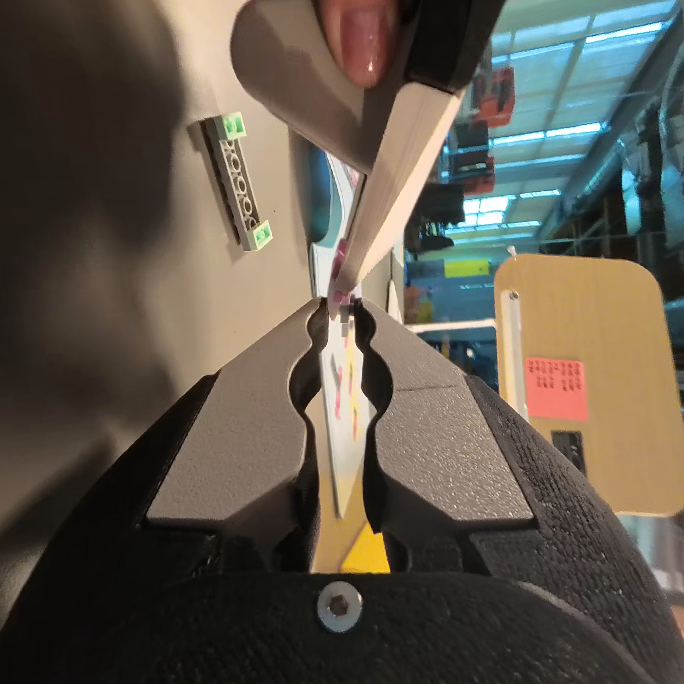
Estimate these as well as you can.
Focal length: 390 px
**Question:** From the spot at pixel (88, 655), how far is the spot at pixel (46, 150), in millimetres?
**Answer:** 92 mm

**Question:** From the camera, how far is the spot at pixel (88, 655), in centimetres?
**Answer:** 4.7 cm

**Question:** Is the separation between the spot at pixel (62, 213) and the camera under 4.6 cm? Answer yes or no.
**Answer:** no

